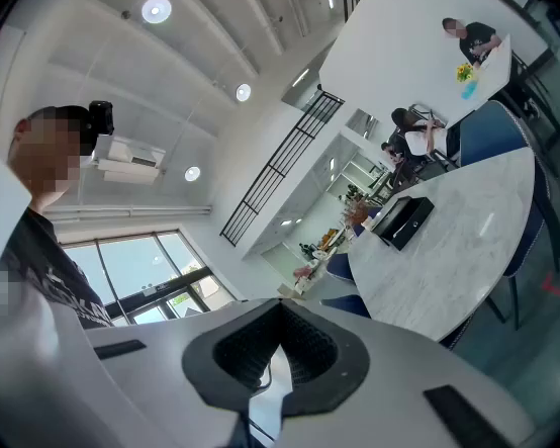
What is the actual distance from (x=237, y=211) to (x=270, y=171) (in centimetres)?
175.9

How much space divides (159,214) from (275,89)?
5403 millimetres

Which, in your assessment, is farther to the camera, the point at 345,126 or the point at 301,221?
the point at 301,221

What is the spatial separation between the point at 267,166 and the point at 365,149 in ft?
9.233

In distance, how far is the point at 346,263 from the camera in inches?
40.00

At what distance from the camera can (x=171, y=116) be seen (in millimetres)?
3020

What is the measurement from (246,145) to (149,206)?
11.451 ft

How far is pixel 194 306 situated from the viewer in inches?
117.81

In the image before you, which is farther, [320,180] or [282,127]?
[320,180]

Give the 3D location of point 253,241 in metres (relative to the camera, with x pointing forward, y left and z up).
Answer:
(4.960, 0.884, -0.567)

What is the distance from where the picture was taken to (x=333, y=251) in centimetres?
315.1

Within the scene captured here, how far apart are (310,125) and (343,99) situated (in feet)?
3.855

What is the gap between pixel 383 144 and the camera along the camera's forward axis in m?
2.537

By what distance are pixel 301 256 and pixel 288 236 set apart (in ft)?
3.652

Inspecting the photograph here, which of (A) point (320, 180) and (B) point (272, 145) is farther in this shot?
(A) point (320, 180)

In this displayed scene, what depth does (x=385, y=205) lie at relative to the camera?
1.093 meters

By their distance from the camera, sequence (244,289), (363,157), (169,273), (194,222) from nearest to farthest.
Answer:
1. (169,273)
2. (244,289)
3. (194,222)
4. (363,157)

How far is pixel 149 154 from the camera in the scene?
285.5 cm

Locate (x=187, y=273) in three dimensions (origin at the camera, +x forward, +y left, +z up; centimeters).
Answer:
(357.3, 244.7, -131.4)

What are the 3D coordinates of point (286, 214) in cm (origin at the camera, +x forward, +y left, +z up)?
(527.5, -22.9, 31.9)

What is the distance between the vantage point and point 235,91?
3.766 meters

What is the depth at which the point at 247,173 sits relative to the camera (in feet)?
15.454

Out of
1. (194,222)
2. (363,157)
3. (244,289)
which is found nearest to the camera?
(244,289)
